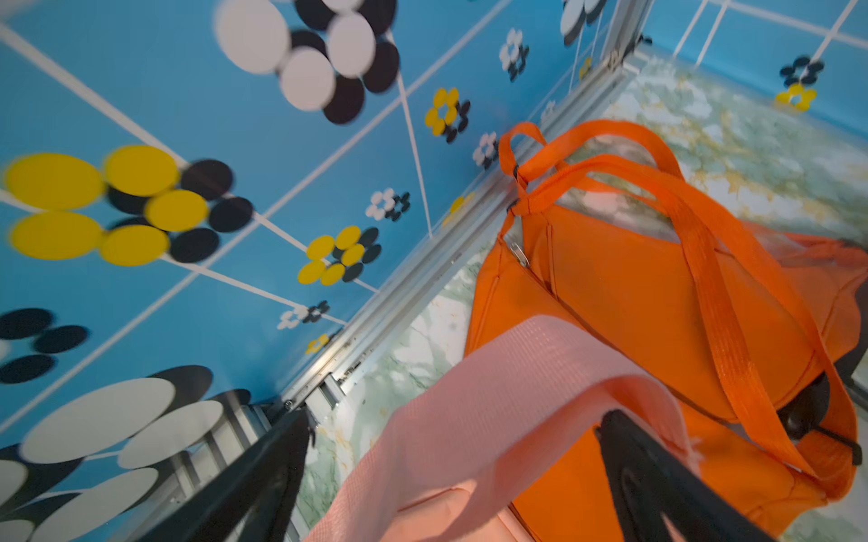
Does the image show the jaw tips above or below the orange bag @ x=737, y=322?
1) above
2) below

2) below

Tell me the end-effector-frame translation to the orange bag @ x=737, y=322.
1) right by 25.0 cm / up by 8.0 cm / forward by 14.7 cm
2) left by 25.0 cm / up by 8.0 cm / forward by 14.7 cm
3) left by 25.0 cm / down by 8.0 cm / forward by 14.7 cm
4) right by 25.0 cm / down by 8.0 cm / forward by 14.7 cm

4) right by 25.0 cm / down by 8.0 cm / forward by 14.7 cm

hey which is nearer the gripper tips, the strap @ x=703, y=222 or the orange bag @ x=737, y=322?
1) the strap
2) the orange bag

2) the orange bag

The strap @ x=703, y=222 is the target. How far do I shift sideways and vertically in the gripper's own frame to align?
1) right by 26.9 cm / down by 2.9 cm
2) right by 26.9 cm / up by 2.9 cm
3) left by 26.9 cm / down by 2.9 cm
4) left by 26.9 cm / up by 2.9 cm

1) right by 26.9 cm / down by 2.9 cm

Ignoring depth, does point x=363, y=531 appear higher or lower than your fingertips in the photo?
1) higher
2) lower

2) lower

